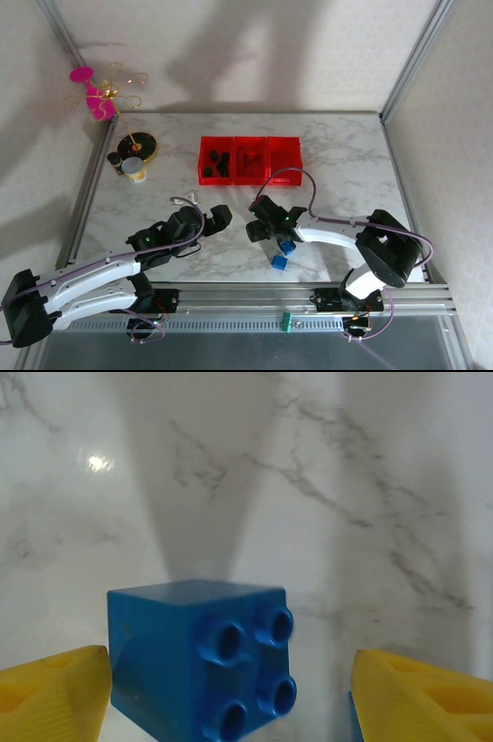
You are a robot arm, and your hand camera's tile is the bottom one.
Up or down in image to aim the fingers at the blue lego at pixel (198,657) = up
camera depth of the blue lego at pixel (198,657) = 7.1 cm
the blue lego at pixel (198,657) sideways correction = 0.7 cm to the left
